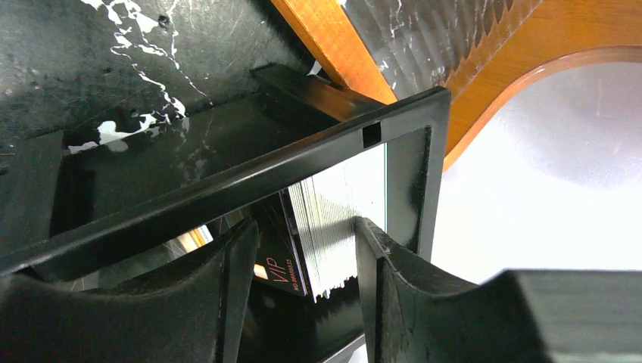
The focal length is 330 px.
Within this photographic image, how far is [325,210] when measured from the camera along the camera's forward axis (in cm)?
12.9

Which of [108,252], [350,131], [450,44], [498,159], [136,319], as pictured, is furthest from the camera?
[498,159]

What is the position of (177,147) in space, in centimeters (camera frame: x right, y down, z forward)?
(-5.2, -1.4, 11.9)

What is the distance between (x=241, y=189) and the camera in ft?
0.27

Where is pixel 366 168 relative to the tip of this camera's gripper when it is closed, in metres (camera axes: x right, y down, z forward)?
(0.025, -0.024, -0.019)

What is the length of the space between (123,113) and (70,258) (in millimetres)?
80

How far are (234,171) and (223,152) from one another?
0.03 metres

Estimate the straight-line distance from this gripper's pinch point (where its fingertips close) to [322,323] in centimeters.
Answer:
5.7

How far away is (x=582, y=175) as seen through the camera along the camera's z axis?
0.748 ft

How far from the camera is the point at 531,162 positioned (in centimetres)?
25.5

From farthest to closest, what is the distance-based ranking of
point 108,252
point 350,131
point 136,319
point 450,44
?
point 450,44 > point 350,131 > point 108,252 > point 136,319

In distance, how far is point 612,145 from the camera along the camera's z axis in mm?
215

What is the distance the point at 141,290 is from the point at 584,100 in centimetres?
28.6

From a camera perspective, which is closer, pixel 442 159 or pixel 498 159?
pixel 442 159

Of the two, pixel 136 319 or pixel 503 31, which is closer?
pixel 136 319

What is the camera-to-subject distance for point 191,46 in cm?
13.1

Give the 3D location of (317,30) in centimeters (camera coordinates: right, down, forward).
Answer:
(-0.2, -6.7, 14.2)

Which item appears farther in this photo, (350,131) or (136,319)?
(350,131)

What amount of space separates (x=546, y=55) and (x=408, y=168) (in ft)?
0.45

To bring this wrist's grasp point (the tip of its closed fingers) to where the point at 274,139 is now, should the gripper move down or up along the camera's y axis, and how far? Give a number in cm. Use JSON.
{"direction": "up", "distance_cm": 3.3}

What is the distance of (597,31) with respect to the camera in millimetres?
186

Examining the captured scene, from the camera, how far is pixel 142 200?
0.09m

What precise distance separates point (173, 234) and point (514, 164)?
26.9 cm

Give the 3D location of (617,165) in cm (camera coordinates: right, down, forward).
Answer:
(19.4, -1.2, 21.3)

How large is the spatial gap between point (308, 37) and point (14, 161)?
0.382 feet

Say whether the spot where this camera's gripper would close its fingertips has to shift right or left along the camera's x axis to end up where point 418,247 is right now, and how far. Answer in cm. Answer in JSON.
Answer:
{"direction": "right", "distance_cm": 5.3}

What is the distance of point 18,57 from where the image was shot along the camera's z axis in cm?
10.6
